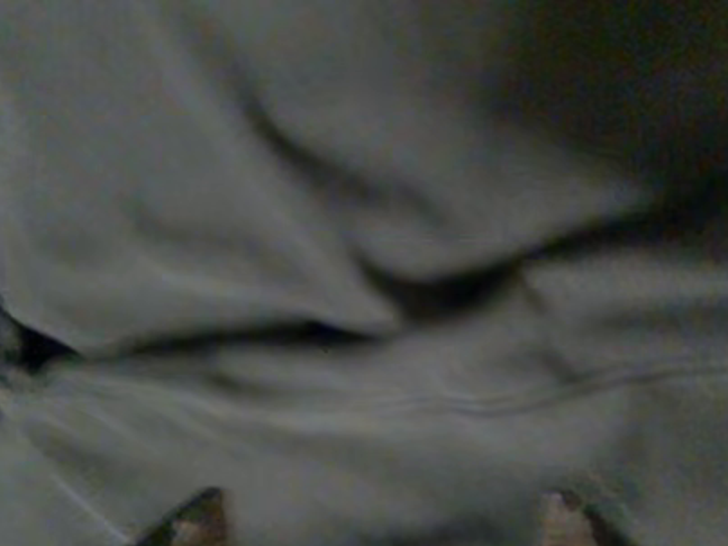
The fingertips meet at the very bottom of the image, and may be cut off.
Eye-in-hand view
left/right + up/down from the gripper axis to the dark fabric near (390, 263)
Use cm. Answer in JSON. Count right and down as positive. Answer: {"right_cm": 0.0, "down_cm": -1.4}
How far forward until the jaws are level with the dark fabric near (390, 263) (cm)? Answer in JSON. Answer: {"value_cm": 9.6}
